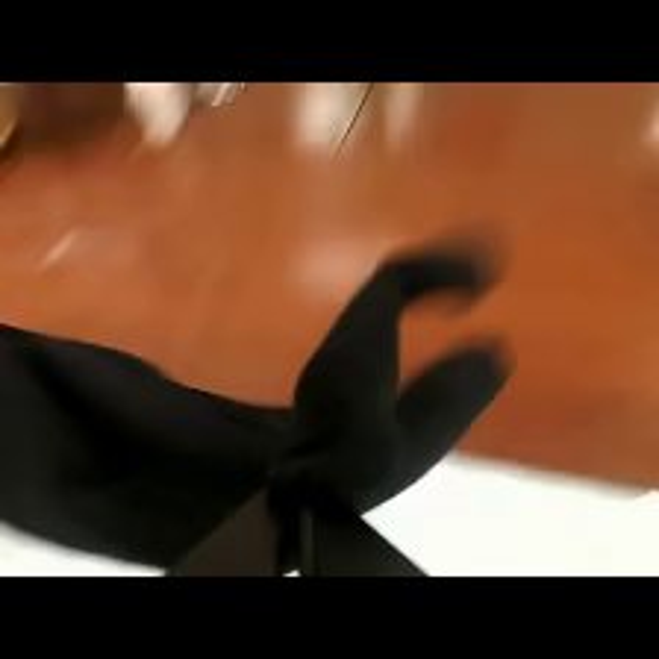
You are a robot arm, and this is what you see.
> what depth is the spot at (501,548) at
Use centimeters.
Approximately 67.5 cm.
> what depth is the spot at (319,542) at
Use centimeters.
Approximately 15.4 cm.
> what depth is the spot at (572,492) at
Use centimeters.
Approximately 69.5 cm.
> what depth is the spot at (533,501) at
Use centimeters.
Approximately 69.5 cm.
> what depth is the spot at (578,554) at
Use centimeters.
Approximately 65.7 cm.
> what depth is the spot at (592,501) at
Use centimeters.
Approximately 68.2 cm.
